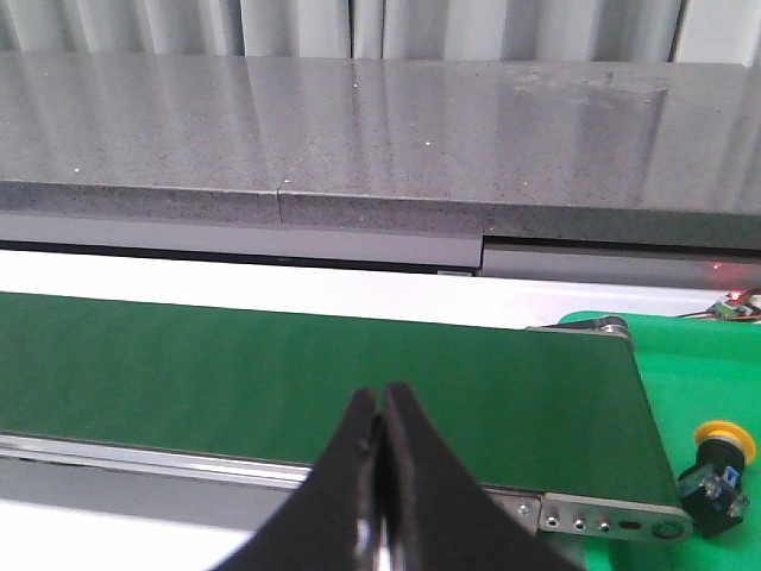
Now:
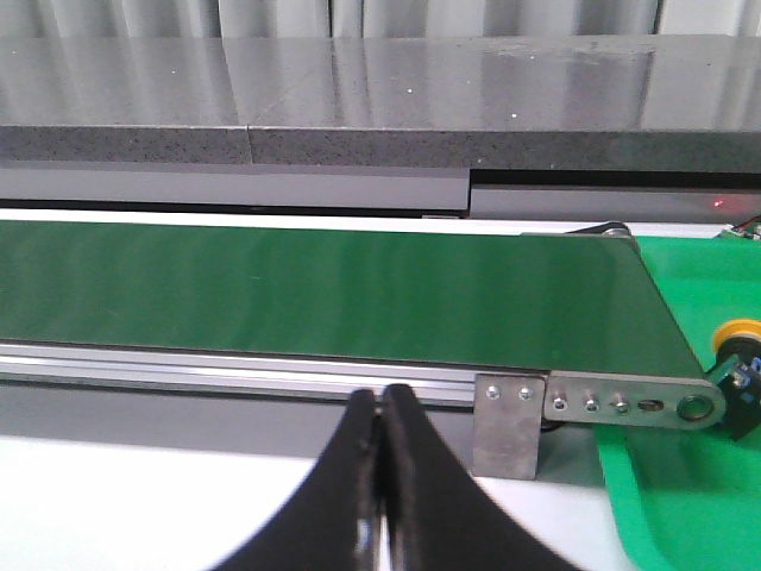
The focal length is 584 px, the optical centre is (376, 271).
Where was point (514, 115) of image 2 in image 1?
[525, 183]
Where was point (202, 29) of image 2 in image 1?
[226, 41]
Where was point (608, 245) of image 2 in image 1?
[604, 347]
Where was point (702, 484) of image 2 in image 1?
out of view
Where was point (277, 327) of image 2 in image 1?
[311, 434]
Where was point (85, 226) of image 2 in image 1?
[135, 306]
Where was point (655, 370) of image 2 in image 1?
[635, 496]
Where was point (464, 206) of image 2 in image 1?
[477, 264]
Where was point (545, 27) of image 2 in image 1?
[562, 50]
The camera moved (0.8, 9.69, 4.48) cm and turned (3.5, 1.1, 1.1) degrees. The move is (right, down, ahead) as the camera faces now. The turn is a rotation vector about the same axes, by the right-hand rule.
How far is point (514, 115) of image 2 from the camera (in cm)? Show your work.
In image 1: (525, 183)
Lens distortion: small
Corrected for the turn = (525, 183) rotated by (-3.5, -1.1, -1.1) degrees = (511, 217)
Shift in y = 217 - 115 = 102 px
Pixels from centre = 217 - 271 = -54 px
Depth = (focal length × move down - pixels from centre × move ahead) / shift = (584 × 9.69 - (-54) × 4.48) / 102 = (5658.96 - (-241.92)) / 102 = 5900.88 / 102 = 57.9 cm
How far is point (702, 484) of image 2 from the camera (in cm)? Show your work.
In image 1: out of view, so can't triangulate
Depth ≈ 30.7 cm
